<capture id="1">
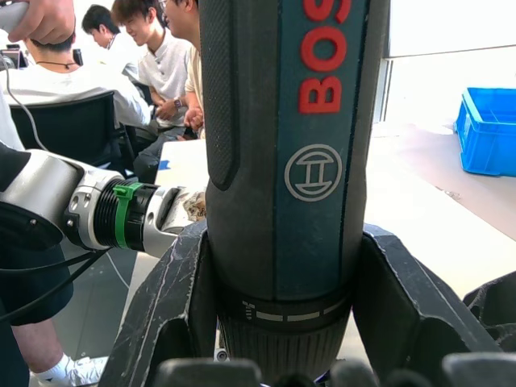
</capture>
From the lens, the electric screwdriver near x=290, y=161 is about 5.8 cm away.
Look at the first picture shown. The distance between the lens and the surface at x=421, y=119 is 74.5 cm.
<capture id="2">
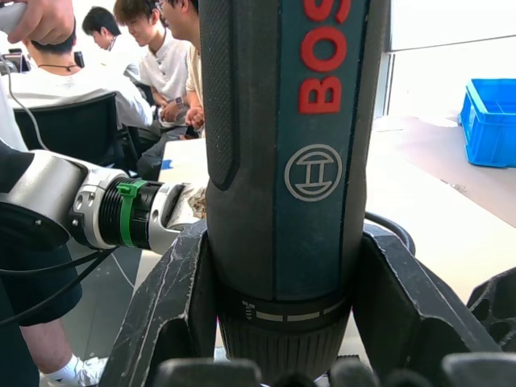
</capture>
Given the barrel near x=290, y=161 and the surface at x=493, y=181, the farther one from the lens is the surface at x=493, y=181.
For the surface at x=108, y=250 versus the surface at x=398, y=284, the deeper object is the surface at x=108, y=250.
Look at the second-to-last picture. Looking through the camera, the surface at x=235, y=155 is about 6.1 cm away.
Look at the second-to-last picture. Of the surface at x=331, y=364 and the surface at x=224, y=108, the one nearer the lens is the surface at x=224, y=108.
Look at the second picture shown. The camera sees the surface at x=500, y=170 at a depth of 44.2 cm.
